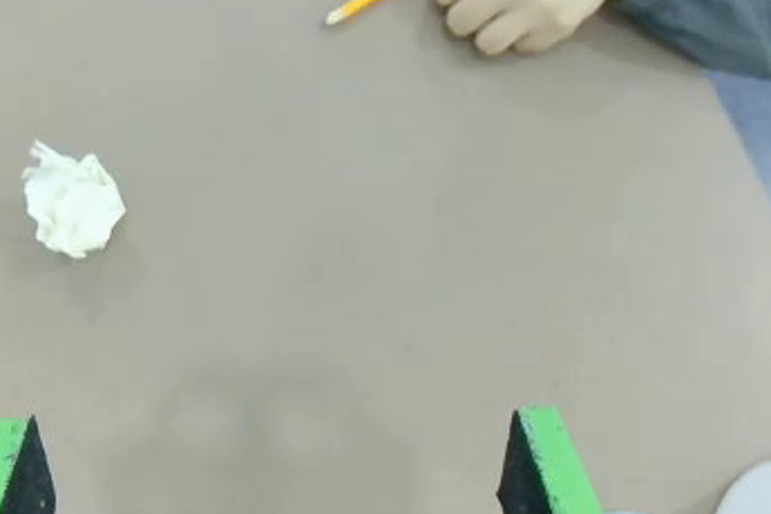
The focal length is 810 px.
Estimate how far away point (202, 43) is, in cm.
49.2
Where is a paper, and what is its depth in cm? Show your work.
Location: (72, 195)
Edges: (25, 192), (121, 215)
Size in pixels = √((121 − 25)² + (215 − 192)²) = 99 px
True size ≈ 5.4 cm
Depth = focal length × true size / size in pixels = 810 × 5.4 / 99 = 44.2 cm
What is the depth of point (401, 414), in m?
0.43
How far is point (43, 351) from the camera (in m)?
0.43
